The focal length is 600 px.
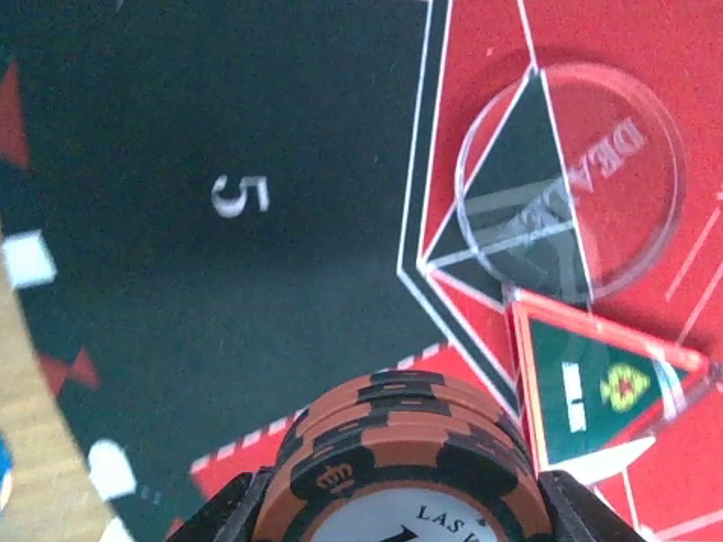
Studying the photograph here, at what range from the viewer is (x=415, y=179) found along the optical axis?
15.5 centimetres

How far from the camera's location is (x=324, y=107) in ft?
0.50

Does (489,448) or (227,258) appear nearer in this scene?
(489,448)

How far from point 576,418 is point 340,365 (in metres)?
0.07

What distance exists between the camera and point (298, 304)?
0.16m

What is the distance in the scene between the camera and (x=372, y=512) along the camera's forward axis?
7.1cm

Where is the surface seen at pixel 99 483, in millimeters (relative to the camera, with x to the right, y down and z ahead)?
(-69, 57, 160)

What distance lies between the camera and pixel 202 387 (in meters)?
0.16

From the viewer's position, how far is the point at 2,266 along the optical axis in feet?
0.50

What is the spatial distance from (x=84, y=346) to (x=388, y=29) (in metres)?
0.11

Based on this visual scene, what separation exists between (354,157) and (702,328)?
0.11 metres

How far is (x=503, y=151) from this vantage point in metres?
0.15

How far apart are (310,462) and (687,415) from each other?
142 mm

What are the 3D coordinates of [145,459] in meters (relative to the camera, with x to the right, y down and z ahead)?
(-0.057, 0.050, 0.160)

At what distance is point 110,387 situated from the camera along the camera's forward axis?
157 mm

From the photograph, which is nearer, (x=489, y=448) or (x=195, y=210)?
(x=489, y=448)

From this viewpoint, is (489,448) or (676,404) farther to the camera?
(676,404)

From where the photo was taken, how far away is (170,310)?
0.15m

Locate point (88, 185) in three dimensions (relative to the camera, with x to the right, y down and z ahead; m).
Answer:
(-0.067, -0.021, 0.151)

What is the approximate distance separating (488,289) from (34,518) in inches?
5.39

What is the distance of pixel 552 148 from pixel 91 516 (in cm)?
15.8
